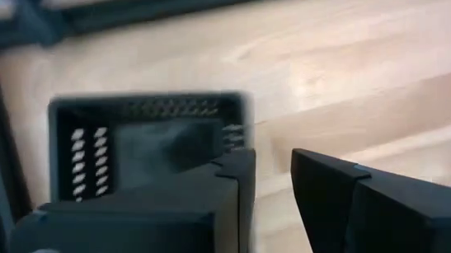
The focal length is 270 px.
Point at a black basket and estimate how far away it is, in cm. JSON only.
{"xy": [129, 139], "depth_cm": 22.1}
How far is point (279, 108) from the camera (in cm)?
24.2
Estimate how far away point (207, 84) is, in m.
0.23
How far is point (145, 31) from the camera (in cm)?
22.0
